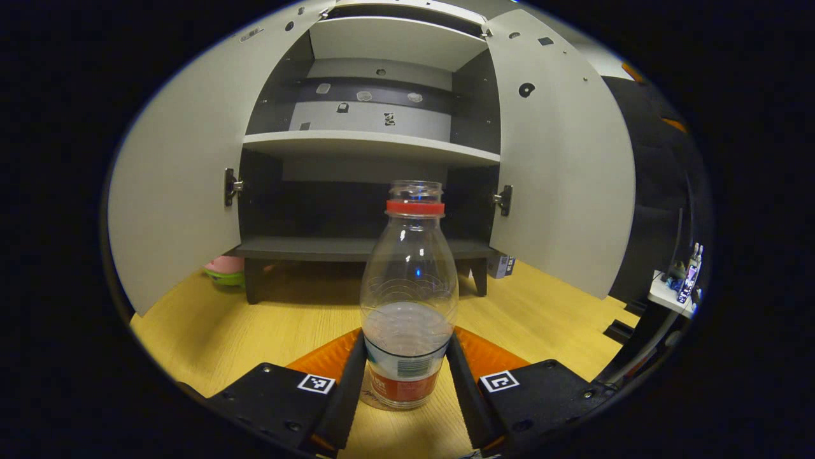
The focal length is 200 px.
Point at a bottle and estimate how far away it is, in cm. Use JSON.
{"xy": [409, 295], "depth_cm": 9.8}
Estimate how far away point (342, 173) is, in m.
0.514
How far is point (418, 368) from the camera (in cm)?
10.0
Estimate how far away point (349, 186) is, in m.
0.529
